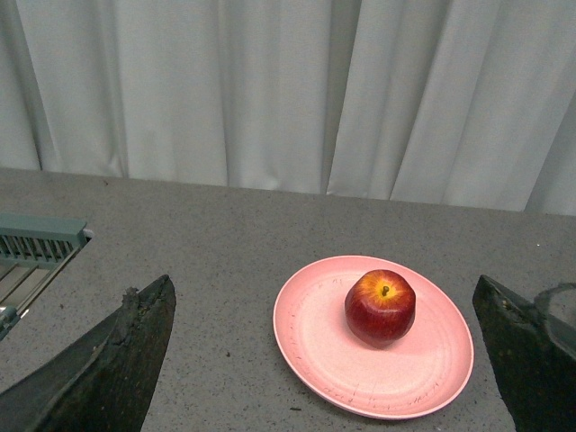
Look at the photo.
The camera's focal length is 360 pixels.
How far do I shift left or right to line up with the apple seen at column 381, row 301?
9.1 centimetres to the right

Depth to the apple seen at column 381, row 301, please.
About 38.3 centimetres

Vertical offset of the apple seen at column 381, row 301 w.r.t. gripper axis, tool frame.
19.8 centimetres down

